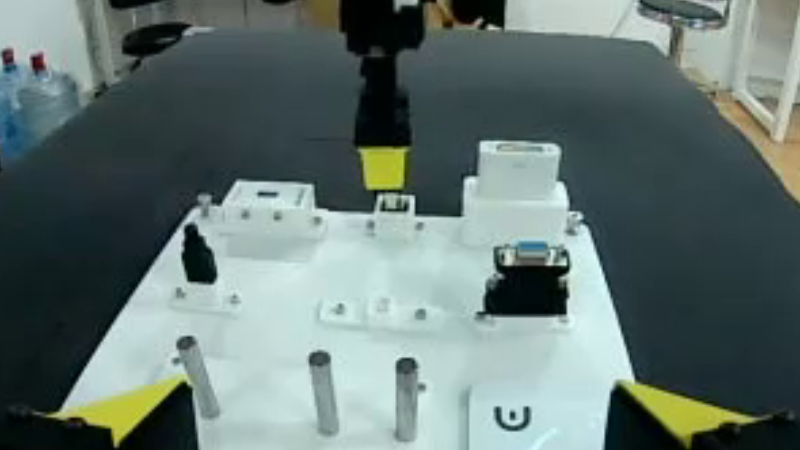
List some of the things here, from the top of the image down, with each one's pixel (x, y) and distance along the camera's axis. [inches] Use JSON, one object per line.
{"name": "white plastic block", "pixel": [277, 210], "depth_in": 12.9}
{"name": "white plastic block", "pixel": [486, 220], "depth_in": 12.6}
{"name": "metal peg", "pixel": [191, 356], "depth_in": 7.8}
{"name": "metal peg", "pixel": [321, 370], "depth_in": 7.5}
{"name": "metal peg", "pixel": [408, 383], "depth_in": 7.6}

